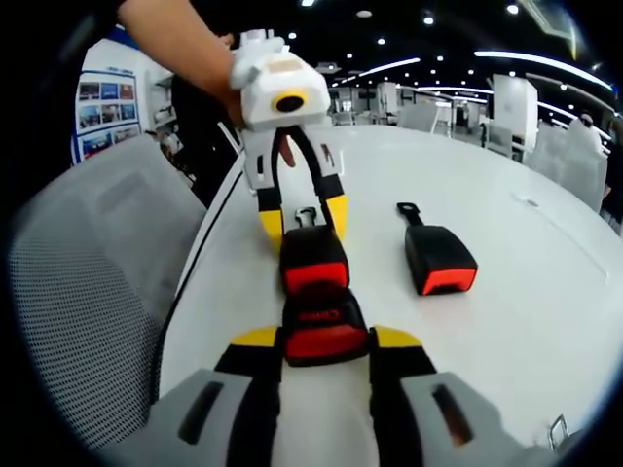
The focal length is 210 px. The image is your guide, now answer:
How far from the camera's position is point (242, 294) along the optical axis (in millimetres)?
163

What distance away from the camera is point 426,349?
0.346ft

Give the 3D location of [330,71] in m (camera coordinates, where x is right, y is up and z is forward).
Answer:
(0.362, 5.020, 4.681)

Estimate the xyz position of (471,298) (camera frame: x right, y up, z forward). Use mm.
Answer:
(127, -50, 130)

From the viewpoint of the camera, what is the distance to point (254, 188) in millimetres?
178

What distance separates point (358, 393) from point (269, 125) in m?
0.21

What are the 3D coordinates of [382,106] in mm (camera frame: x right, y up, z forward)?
(1855, 3837, 4898)

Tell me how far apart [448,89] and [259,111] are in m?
6.71

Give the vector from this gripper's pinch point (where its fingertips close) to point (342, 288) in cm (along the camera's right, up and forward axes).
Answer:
(1.2, 2.8, 0.7)

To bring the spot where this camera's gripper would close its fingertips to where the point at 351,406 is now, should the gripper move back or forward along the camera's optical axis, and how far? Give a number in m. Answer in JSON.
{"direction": "back", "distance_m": 0.041}

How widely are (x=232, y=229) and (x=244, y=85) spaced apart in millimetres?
183

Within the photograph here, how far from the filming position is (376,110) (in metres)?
5.05

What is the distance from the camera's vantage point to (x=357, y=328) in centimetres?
10.3

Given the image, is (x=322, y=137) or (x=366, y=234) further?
(x=366, y=234)

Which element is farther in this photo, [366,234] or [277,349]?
[366,234]

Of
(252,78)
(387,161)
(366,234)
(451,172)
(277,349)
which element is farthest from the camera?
(387,161)

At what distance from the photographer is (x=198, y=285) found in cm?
17.3

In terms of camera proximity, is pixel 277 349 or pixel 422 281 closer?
pixel 277 349

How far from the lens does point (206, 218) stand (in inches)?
11.58

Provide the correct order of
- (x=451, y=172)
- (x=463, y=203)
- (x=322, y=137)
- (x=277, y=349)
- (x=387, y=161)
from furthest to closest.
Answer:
1. (x=387, y=161)
2. (x=451, y=172)
3. (x=463, y=203)
4. (x=322, y=137)
5. (x=277, y=349)

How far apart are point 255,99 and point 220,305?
16.5 cm

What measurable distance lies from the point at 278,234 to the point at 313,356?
11.5 cm

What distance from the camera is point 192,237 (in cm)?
26.9

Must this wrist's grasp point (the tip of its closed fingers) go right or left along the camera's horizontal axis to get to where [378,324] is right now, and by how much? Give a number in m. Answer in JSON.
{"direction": "right", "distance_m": 0.037}

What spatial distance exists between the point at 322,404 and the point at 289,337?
4.6 centimetres

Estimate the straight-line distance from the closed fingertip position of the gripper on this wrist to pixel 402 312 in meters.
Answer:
0.06

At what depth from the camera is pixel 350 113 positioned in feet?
16.27
